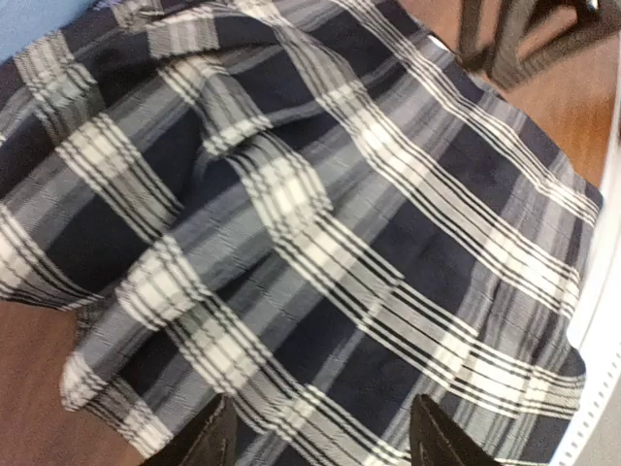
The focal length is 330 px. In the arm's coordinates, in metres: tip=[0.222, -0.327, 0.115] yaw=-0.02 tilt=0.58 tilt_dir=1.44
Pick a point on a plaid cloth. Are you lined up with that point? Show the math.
Plaid cloth: pixel (283, 213)
Spot straight below the gripper: (311, 361)
Offset right in the image ~ -0.016 m
Offset up in the image ~ 0.079 m
Image right, in the arm's axes = (cos(yaw), sin(yaw)) = (cos(-0.02), sin(-0.02)) = (1.000, -0.020)
Image up, in the arm's axes = (-sin(yaw), cos(yaw)) = (0.020, 1.000)
Move = offset right * image right + offset up * image up = -0.016 * (1.000, -0.020) + 0.079 * (0.020, 1.000) = (-0.014, 0.079) m
Goal = tip + move = (0.222, -0.327) + (-0.014, 0.079) = (0.208, -0.248) m
Distance to move = sqrt((-0.014)**2 + 0.079**2) = 0.080 m
Lined up (within 0.02 m)? 0.080 >= 0.02, so no
